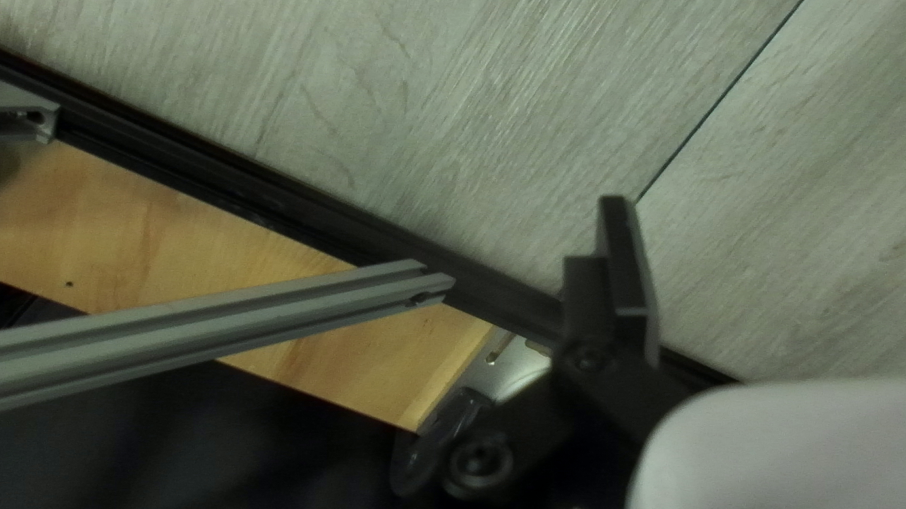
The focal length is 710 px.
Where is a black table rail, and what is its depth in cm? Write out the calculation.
Pixel: (263, 211)
Opposite edges: (239, 217), (263, 165)
Size in pixels = √((263 − 239)² + (217 − 165)²) = 57 px
Physical size ≈ 2.8 cm
Depth = focal length × physical size / size in pixels = 710 × 2.8 / 57 = 34.9 cm
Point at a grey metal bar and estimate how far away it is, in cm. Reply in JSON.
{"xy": [184, 325], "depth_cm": 26.9}
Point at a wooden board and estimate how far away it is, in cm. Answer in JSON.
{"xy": [160, 222], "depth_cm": 37.5}
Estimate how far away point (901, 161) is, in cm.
35.1
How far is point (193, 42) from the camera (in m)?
0.314
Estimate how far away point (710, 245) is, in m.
0.382
